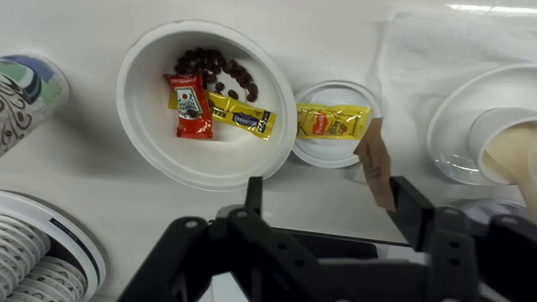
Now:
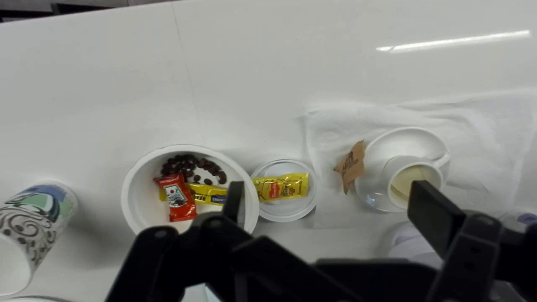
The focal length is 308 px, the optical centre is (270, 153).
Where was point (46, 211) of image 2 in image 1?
[20, 87]
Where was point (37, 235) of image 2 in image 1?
[2, 112]
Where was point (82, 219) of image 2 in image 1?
[72, 112]
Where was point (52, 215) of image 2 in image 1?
[28, 95]
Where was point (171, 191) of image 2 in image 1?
[183, 96]
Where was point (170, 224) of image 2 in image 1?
[177, 139]
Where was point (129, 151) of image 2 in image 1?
[136, 31]
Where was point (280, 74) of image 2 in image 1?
out of view
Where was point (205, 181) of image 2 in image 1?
[230, 93]
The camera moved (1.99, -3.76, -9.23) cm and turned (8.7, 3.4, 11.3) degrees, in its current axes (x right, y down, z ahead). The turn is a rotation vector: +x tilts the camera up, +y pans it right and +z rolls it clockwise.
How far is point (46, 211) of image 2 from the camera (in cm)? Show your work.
Same point in image 1: (20, 87)
Lens distortion: small
Without the rotation = (20, 87) rotated by (-8.7, -3.4, -11.3) degrees = (-13, 186)
Shift in x = -13 − 46 = -59 px
Pixels from centre = -13 − 270 = -283 px
Depth = (focal length × move right − pixels from centre × move ahead) ÷ shift = (308 × 1.99 − (-283) × (-9.23)) ÷ (-59) = (612.92 − 2612.09) ÷ (-59) = -1999.17 ÷ (-59) = 33.9 cm
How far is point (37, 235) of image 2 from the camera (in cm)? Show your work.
Same point in image 1: (2, 112)
Lens distortion: small
Without the rotation = (2, 112) rotated by (-8.7, -3.4, -11.3) degrees = (-32, 216)
Shift in x = -32 − 37 = -69 px
Pixels from centre = -32 − 270 = -302 px
Depth = (focal length × move right − pixels from centre × move ahead) ÷ shift = (308 × 1.99 − (-302) × (-9.23)) ÷ (-69) = (612.92 − 2787.46) ÷ (-69) = -2174.54 ÷ (-69) = 31.5 cm
